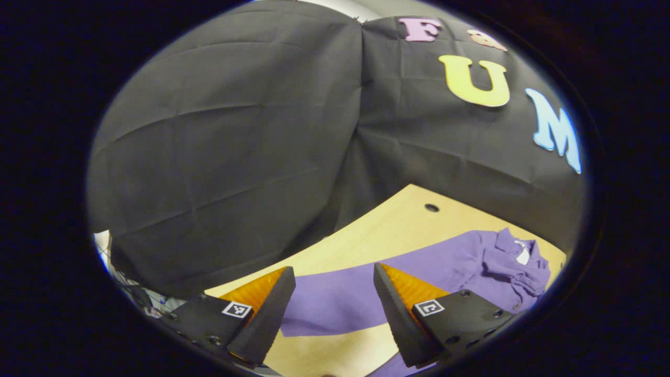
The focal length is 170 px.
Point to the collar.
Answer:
(515,256)

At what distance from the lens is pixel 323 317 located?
181mm

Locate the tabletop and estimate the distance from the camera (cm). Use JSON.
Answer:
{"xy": [387, 236], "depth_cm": 37.1}

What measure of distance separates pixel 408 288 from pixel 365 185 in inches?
36.77

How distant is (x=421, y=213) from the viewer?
1.565ft

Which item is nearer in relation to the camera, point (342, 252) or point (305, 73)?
point (342, 252)

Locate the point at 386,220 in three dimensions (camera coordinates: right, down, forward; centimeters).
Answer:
(14.2, 8.5, 43.6)

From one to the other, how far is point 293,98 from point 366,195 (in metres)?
0.734

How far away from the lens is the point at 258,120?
1.746 feet

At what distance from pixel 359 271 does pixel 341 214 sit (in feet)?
2.497

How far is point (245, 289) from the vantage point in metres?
0.088

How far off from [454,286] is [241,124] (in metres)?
0.802

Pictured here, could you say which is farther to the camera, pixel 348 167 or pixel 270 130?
pixel 348 167

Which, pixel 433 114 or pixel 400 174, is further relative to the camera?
pixel 400 174

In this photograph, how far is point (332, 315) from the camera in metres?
0.184

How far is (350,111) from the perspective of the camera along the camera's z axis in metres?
0.790

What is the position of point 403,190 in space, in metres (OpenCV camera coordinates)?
(0.283, -0.012, 0.641)

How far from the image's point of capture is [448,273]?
0.803ft

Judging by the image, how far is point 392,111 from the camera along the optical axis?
0.696 meters
